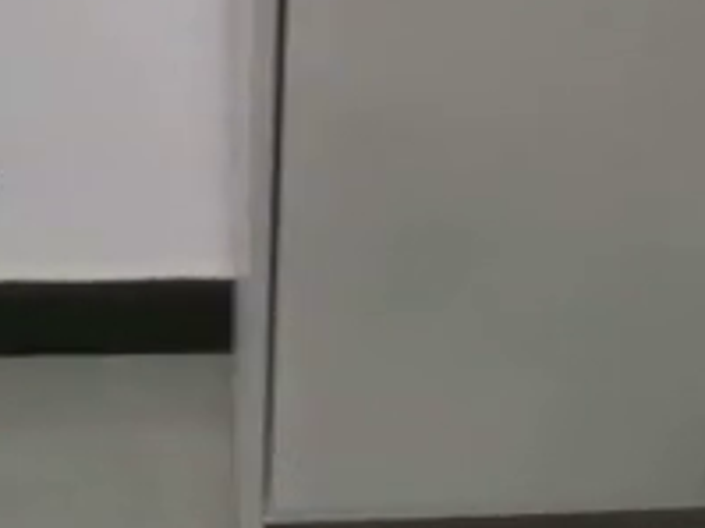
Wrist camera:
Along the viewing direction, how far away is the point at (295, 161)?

I'd say 0.448 m.

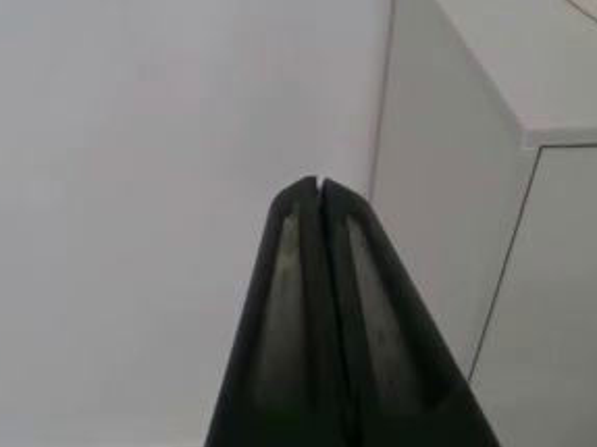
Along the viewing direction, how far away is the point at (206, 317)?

I'd say 0.744 m.

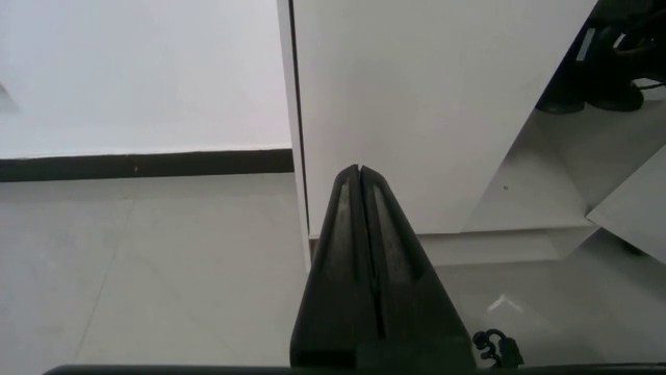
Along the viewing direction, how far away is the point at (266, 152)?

I'd say 0.697 m.

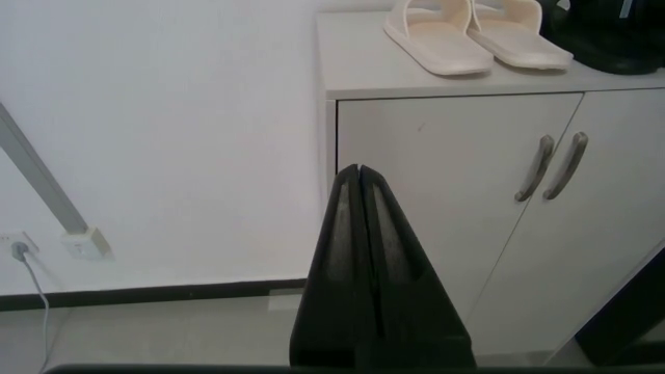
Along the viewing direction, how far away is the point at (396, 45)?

I'd say 0.384 m.

